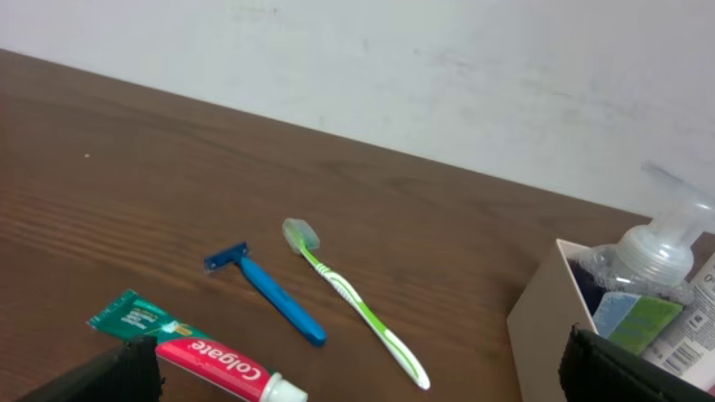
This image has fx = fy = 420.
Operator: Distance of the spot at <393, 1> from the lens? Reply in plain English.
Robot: 0.530 m from the camera.
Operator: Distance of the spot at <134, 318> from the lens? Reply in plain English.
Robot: 0.268 m from the camera.
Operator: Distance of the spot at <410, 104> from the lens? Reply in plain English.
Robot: 0.593 m from the camera.
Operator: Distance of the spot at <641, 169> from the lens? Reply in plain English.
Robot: 0.613 m from the camera.
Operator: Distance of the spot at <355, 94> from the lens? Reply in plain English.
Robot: 0.593 m from the camera.
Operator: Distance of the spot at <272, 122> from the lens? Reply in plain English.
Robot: 0.604 m from the camera.
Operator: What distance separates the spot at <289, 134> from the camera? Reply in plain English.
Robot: The spot at <289, 134> sits about 0.584 m away.
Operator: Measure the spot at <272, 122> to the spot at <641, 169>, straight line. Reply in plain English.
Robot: That's roughly 0.539 m.
